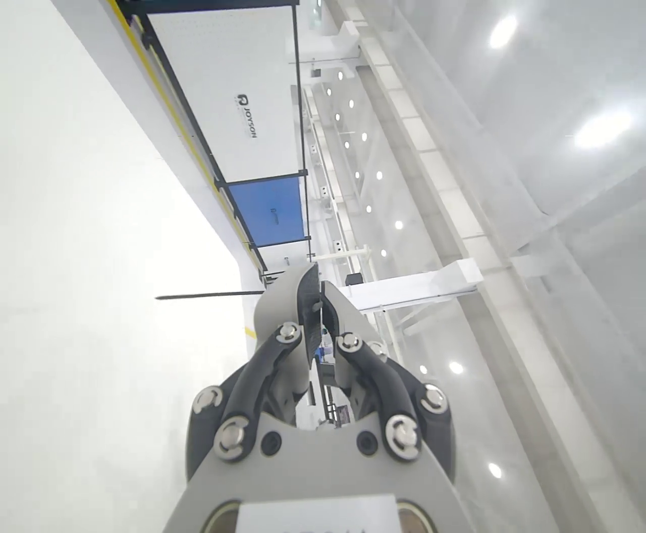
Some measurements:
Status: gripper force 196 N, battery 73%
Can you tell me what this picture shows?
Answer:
A grey and black gripper is seen up close in a bright indoor space with white and blue panels, a pale surface and rows of lights, all appearing tilted sideways.
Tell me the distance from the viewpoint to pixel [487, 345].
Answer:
In camera coordinates, pixel [487, 345] has a depth of 3.47 m.
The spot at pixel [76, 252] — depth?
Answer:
Relative to the camera, the spot at pixel [76, 252] sits at a depth of 0.22 m.
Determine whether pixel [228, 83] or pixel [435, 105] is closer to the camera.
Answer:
Looking at pixel [228, 83] and pixel [435, 105], what sits nearer the lens is pixel [228, 83].
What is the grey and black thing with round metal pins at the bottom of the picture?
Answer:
A robot gripper
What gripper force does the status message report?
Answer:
The reported gripper force is 196 N.
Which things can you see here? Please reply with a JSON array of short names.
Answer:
["gripper", "white panel", "blue panel", "ceiling lights", "thin dark rod", "white beam", "yellow stripe"]
